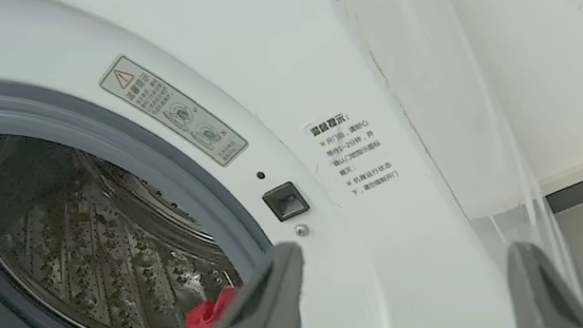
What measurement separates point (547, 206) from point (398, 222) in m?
0.62

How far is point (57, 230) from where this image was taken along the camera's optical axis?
0.66m

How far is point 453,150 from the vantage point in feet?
1.07

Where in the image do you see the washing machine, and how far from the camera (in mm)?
(41, 14), 309 mm

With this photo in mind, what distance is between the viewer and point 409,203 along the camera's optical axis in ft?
0.94

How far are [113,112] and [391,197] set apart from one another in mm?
169

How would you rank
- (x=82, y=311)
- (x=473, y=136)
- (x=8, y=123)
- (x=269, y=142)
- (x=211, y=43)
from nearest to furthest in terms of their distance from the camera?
(x=211, y=43), (x=269, y=142), (x=8, y=123), (x=473, y=136), (x=82, y=311)

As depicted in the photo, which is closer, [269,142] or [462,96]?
[269,142]

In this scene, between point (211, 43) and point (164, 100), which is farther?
point (164, 100)

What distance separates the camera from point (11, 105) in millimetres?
345

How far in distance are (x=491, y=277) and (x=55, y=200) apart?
55.7 centimetres

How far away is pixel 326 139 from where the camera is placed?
11.05 inches

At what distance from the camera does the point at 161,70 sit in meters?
0.31

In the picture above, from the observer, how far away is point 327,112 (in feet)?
0.90

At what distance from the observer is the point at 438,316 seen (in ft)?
1.05

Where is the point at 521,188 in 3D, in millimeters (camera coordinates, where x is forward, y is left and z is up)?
(568, -262, -25)

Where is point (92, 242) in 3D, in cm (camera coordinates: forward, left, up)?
(68.9, 24.1, -9.8)

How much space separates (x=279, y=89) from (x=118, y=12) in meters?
0.08
